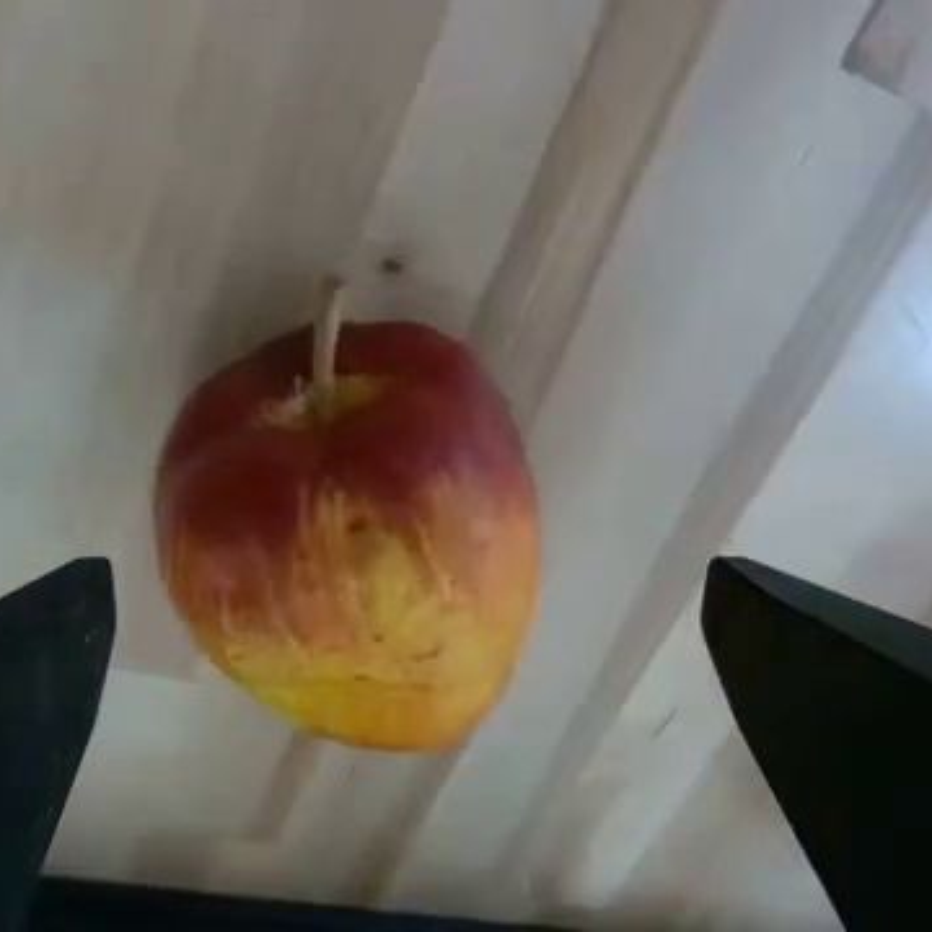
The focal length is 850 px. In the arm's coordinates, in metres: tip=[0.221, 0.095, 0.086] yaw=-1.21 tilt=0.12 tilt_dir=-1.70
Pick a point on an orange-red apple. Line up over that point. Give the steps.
Orange-red apple: at (350, 529)
Where the gripper would land: (391, 497)
Offset right in the picture ≈ -0.007 m
Offset up in the picture ≈ -0.004 m
Picture right, in the arm's axes = (cos(yaw), sin(yaw)) = (cos(-1.21), sin(-1.21)) = (0.353, -0.936)
Picture up, in the arm's axes = (-sin(yaw), cos(yaw)) = (0.936, 0.353)
Move = offset right * picture right + offset up * picture up = -0.007 * (0.353, -0.936) + (-0.004) * (0.936, 0.353) = (-0.006, 0.005) m
Target = tip + move = (0.221, 0.095) + (-0.006, 0.005) = (0.215, 0.100) m
Distance to move = sqrt((-0.006)^2 + 0.005^2) = 0.008 m
Lined up to begin with (within 0.02 m)? 0.008 < 0.02, so yes
